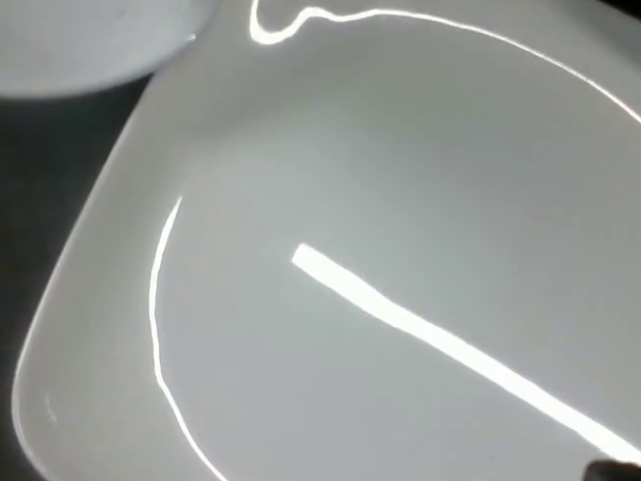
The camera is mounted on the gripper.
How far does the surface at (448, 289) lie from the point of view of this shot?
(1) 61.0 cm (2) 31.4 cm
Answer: (2) 31.4 cm
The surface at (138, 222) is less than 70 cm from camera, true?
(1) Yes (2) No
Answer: (1) Yes
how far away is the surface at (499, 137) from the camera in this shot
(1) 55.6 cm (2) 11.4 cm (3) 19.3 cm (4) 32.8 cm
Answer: (4) 32.8 cm
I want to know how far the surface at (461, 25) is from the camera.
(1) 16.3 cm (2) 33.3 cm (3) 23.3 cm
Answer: (2) 33.3 cm
